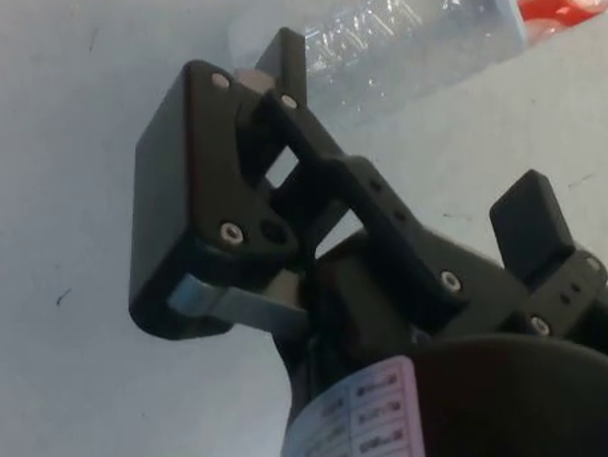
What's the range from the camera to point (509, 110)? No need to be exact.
407 mm

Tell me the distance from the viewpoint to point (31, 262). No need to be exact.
453 mm

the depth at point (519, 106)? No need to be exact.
405 mm

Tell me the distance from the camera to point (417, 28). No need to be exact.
371 mm

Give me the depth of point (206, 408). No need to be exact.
556 mm

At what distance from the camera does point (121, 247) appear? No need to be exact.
450 mm

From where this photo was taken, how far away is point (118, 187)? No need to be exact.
422 mm

